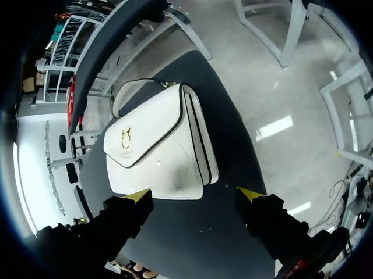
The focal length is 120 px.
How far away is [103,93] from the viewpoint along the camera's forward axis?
139.0 cm

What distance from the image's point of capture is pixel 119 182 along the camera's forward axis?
0.588 ft

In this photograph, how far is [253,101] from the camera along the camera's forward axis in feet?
2.50

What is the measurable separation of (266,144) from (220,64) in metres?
0.72

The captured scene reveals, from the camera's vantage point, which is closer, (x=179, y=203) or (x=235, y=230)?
(x=235, y=230)

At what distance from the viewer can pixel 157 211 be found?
0.23m

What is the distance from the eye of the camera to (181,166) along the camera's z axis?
121 millimetres

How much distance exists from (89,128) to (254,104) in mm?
3209

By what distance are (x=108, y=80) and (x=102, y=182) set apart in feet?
6.23

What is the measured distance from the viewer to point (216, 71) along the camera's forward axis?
854mm

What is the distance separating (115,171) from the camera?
182 millimetres

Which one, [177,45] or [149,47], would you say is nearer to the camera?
[177,45]

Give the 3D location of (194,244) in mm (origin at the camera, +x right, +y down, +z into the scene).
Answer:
(2, 215, 197)

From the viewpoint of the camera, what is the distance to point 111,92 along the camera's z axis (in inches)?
61.90

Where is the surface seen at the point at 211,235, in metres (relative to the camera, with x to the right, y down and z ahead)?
(0.034, 0.168, 0.178)

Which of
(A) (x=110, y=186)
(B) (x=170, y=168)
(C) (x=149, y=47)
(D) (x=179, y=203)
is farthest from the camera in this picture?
(C) (x=149, y=47)

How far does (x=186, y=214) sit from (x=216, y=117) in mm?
172
